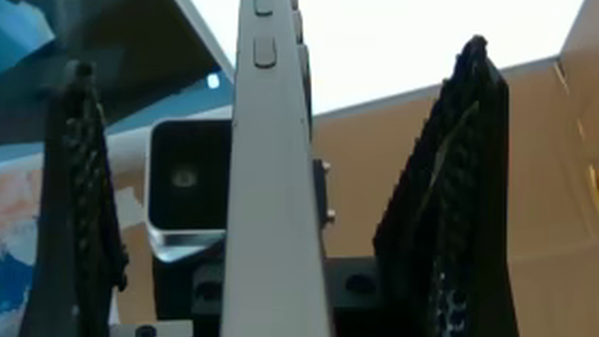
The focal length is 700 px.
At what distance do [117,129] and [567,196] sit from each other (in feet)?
1.83

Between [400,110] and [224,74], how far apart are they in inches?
8.50

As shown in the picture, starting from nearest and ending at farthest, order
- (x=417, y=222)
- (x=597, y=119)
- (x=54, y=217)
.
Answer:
(x=54, y=217) → (x=417, y=222) → (x=597, y=119)

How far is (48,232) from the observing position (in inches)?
4.79

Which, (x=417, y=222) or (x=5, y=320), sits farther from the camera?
(x=5, y=320)

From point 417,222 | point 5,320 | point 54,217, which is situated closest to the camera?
point 54,217

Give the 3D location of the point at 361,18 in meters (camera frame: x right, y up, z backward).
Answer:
(0.058, 0.142, -0.672)

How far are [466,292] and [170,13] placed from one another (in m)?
0.59

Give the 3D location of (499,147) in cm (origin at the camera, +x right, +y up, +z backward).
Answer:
(3.3, 0.3, -11.9)

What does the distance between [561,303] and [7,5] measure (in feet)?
2.08

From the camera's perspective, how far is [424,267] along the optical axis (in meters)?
0.16

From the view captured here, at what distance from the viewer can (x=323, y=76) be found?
2.577 ft

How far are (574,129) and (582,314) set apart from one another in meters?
0.21

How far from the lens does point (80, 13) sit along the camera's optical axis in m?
0.65

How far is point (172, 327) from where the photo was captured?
176mm

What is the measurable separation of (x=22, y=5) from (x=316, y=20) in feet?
0.88

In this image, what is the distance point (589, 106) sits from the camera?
0.75m

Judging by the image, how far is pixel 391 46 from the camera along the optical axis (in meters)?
0.74

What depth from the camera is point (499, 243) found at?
0.406 ft

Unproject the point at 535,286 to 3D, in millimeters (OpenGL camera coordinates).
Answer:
(258, -130, -773)

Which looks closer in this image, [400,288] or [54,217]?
[54,217]

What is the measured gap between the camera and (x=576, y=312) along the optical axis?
0.76 meters

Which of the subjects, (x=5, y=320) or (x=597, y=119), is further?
(x=5, y=320)
